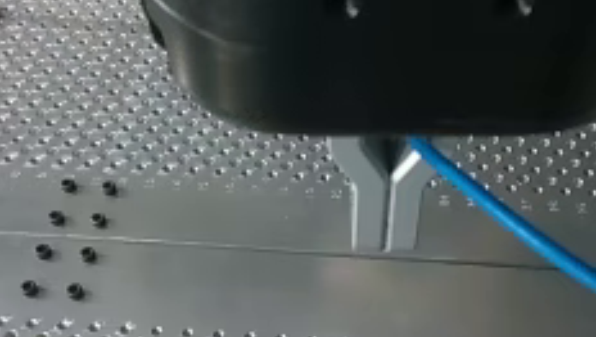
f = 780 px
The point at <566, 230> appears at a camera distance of 552 mm.
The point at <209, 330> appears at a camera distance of 500 mm.
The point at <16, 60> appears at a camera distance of 679 mm.
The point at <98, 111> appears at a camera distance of 637 mm.
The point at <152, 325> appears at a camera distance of 503 mm.
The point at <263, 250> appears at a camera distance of 543 mm.
